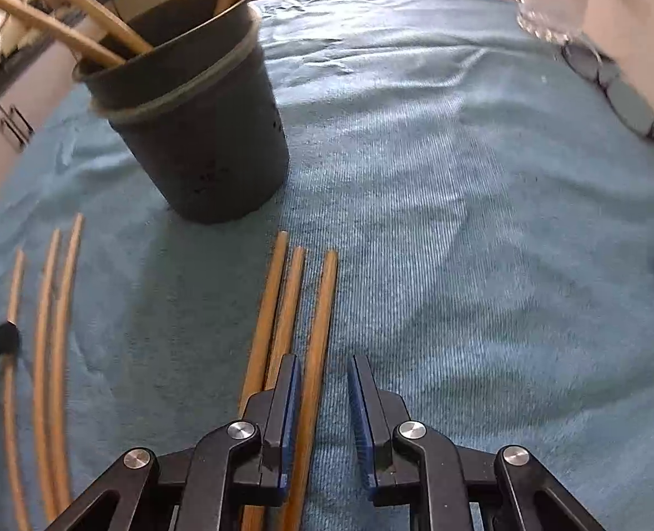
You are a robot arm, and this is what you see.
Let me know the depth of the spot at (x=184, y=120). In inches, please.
approximately 4.4 inches
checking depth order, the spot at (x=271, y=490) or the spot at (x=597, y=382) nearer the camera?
the spot at (x=271, y=490)
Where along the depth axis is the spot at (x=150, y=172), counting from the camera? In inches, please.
approximately 5.6 inches
